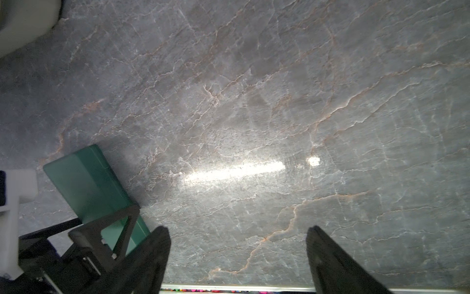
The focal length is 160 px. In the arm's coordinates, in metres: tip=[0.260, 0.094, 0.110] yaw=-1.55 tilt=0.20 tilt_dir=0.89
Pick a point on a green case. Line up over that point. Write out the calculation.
Green case: at (82, 176)
Where the gripper would land: (249, 161)
Offset right in the picture ~ -0.210 m
Offset up in the picture ~ -0.026 m
Picture right, in the arm's axes = (cos(yaw), sin(yaw)) = (cos(-1.55), sin(-1.55)) = (0.021, -1.000)
Picture up, in the arm's axes = (-sin(yaw), cos(yaw)) = (1.000, 0.021)
Move = offset right * picture right + offset up * picture up = -0.210 * (0.021, -1.000) + (-0.026) * (1.000, 0.021) = (-0.030, 0.209) m
New position = tip + move = (0.260, 0.094) + (-0.030, 0.209) = (0.230, 0.303) m
Length of the move = sqrt((-0.030)**2 + 0.209**2) = 0.211 m
Lined up to begin with (within 0.02 m)? 0.211 >= 0.02, so no
